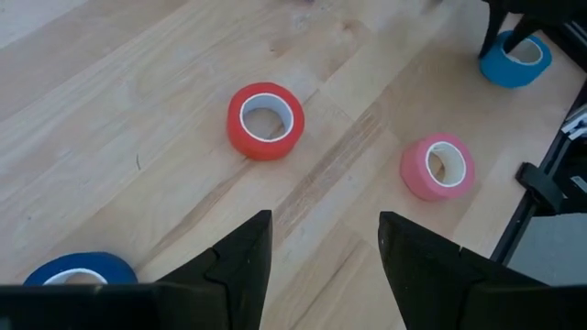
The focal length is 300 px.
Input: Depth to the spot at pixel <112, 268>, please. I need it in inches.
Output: 7.4 inches
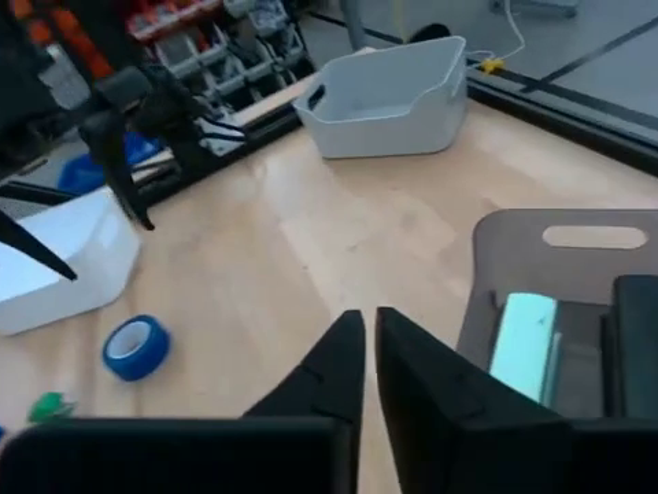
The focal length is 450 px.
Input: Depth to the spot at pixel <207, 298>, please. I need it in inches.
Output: 18.4 inches
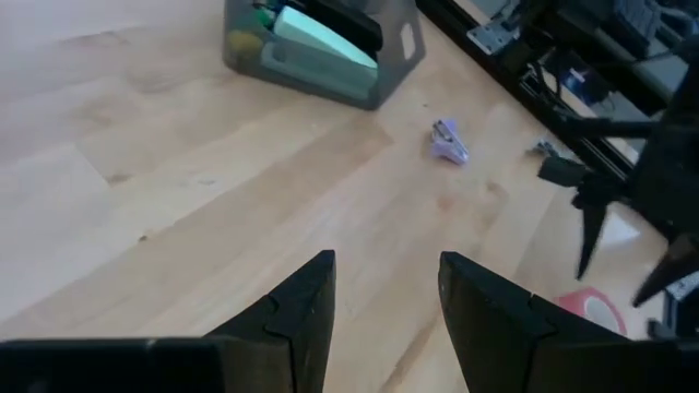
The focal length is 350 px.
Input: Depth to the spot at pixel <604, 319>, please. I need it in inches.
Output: 14.1 inches
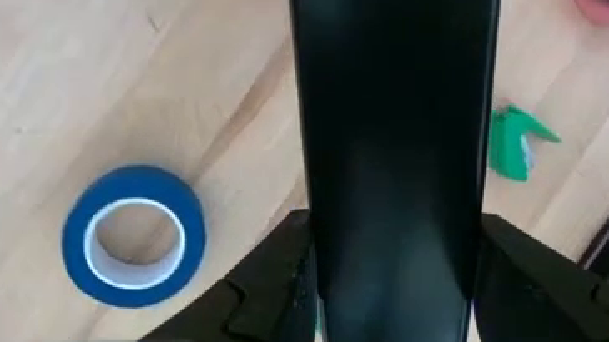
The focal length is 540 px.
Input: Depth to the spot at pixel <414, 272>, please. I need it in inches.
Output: 3.6 inches
